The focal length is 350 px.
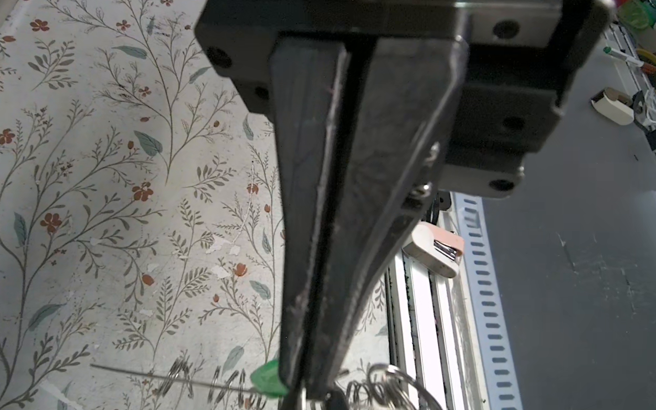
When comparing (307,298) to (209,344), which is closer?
(307,298)

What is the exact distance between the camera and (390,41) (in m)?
0.09

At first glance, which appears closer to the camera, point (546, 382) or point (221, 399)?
point (221, 399)

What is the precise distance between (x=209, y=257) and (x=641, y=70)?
0.87 meters

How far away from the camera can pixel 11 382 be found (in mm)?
246

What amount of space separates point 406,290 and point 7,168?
39.3cm

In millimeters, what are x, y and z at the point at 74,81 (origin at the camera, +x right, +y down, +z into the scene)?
(-257, -116, 347)

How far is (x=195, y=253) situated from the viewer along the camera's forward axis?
1.058 feet

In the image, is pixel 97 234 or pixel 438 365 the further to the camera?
pixel 438 365

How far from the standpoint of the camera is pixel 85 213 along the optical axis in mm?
304

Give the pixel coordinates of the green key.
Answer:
(267,380)

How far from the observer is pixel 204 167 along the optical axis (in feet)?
1.17

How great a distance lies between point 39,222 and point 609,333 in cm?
62.0

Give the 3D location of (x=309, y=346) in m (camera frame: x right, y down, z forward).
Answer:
(-0.005, 0.033, 0.087)

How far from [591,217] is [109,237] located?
598mm

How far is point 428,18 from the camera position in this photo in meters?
0.09

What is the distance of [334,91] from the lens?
0.09m

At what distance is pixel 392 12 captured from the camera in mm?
89
